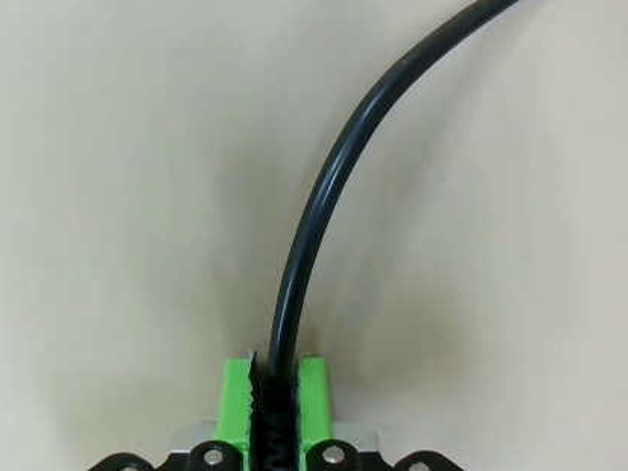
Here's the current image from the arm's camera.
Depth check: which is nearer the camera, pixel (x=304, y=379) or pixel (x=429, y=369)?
pixel (x=304, y=379)

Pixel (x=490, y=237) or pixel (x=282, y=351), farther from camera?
pixel (x=490, y=237)

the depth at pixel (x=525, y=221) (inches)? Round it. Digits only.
6

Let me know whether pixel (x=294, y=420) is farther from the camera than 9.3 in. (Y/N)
N.

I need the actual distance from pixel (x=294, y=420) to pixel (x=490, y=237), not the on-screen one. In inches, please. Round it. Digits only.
3

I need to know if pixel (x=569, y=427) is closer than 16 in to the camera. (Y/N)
Y.

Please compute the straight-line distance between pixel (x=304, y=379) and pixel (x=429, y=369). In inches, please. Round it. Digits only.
2

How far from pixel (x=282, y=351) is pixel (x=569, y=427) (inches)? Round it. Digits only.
4

